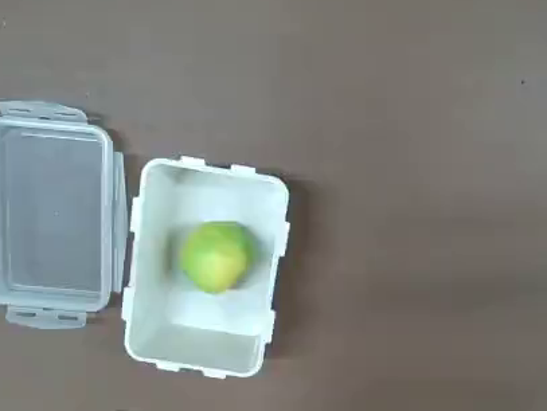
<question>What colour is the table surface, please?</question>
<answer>Brown</answer>
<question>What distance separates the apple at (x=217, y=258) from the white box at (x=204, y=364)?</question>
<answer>Roughly 11.7 centimetres.</answer>
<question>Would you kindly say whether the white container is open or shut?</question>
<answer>The white container is open.</answer>
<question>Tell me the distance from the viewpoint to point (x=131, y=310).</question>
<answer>Point (x=131, y=310) sits about 56.2 centimetres away.</answer>
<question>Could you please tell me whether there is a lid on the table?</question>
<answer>Yes, a clear lid is lying on the table.</answer>
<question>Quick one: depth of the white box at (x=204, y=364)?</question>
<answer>The camera is 56.6 centimetres from the white box at (x=204, y=364).</answer>
